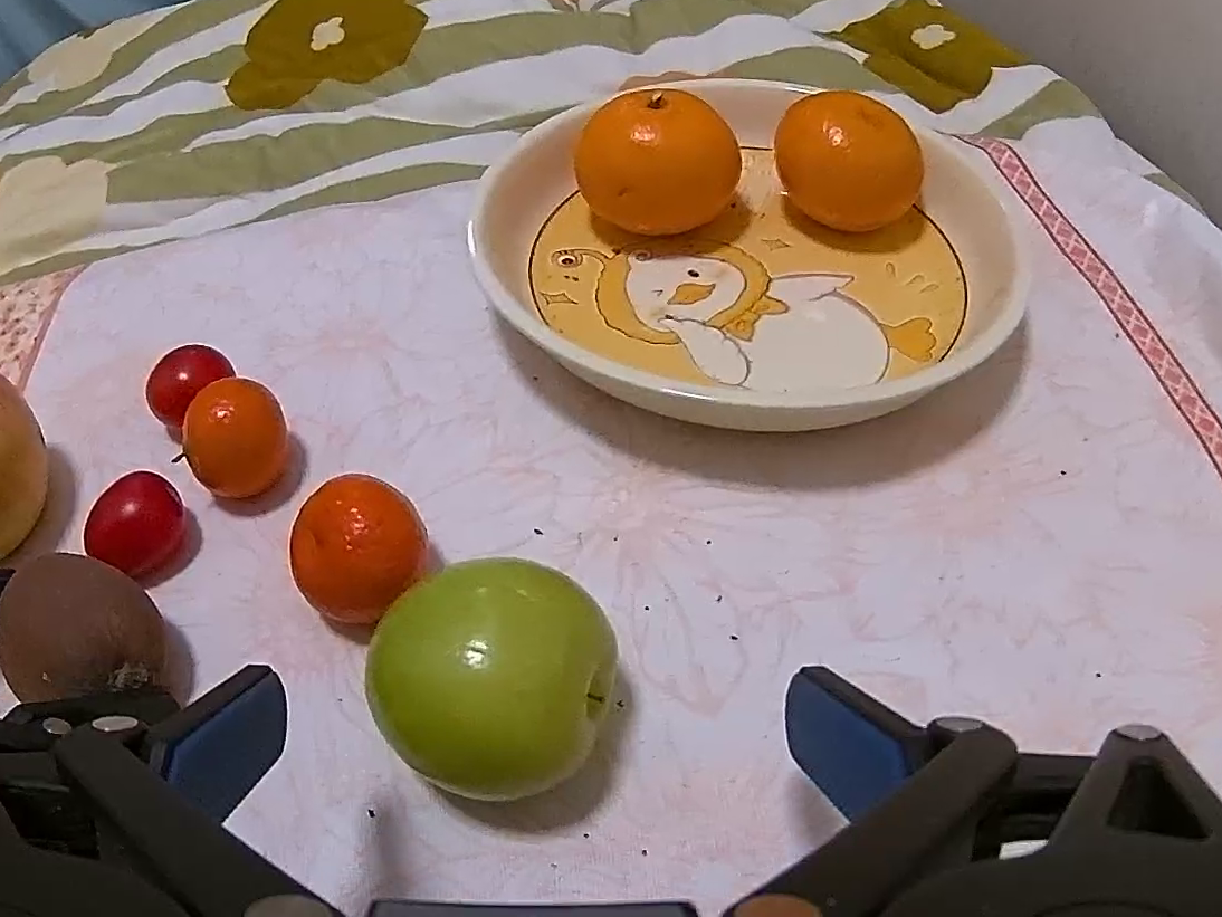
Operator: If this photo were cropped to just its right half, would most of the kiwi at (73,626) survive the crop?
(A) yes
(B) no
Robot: (B)
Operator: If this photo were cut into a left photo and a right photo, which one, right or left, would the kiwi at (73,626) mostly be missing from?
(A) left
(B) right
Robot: (B)
